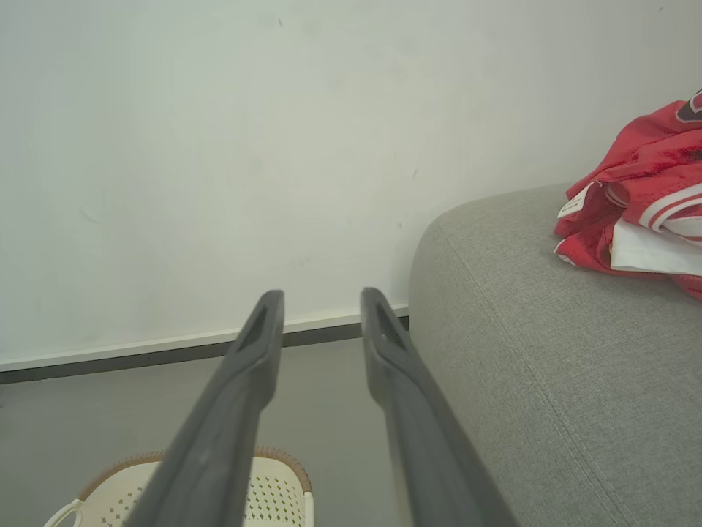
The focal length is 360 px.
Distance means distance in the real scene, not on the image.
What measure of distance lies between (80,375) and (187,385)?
0.917ft

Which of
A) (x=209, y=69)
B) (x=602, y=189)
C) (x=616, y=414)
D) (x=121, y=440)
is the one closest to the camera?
(x=616, y=414)

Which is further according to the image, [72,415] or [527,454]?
[72,415]

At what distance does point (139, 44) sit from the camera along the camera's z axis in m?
0.481

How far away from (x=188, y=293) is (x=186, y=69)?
1.289ft

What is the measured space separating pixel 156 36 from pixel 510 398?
607 millimetres

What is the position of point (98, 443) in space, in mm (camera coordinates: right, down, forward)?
(-450, 322, 611)

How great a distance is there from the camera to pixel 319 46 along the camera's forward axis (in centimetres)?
50.1

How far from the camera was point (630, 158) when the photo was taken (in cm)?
32.9

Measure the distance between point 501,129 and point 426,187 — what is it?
143 millimetres

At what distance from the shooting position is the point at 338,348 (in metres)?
0.743

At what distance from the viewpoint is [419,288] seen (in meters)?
0.501

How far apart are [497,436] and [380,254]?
42.4 centimetres

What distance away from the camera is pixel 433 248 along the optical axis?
470 mm

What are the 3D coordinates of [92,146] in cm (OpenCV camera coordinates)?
(-40.5, -18.4, 54.1)

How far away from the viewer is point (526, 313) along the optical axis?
31.2cm

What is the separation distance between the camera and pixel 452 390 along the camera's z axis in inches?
14.07

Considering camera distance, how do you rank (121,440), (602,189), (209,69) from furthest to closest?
(121,440) → (209,69) → (602,189)

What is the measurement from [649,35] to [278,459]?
30.32 inches

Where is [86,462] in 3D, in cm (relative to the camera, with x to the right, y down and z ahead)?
(-45.0, 34.1, 57.9)

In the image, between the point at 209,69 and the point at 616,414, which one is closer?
the point at 616,414

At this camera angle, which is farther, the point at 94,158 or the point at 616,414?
the point at 94,158

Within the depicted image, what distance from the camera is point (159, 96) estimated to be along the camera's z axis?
51.6cm
